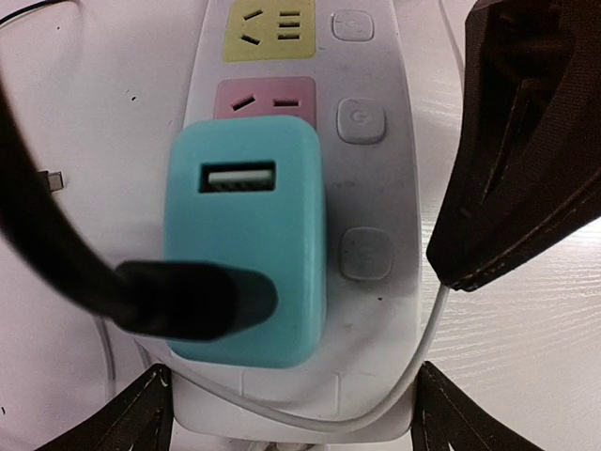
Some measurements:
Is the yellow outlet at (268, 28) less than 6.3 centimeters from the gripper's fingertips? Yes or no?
No.
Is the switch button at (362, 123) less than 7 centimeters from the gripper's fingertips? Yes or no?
No.
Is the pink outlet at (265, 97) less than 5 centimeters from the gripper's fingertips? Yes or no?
No.
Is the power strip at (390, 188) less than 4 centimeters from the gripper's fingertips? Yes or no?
No.
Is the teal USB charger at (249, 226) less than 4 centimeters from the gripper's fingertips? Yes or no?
No.
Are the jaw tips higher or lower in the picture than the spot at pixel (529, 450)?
Higher.
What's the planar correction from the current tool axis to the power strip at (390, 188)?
Right 3.0 centimeters; up 5.6 centimeters.
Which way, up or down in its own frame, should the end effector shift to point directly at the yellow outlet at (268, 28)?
Up.
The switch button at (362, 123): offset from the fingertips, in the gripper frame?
Right 2.3 centimeters; up 7.4 centimeters; forward 3.9 centimeters.
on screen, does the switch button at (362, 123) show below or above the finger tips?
Above.
